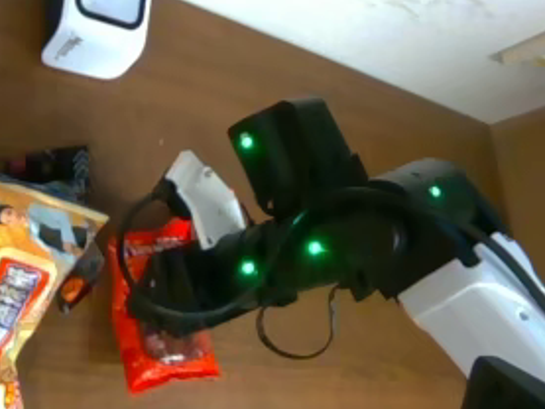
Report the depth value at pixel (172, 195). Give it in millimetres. 503 millimetres
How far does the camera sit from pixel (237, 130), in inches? 18.0 inches
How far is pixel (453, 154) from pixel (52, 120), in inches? 27.7 inches
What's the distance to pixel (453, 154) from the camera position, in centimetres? 107.5 centimetres
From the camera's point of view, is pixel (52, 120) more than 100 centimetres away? no
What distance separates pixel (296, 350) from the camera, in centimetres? 70.9 centimetres
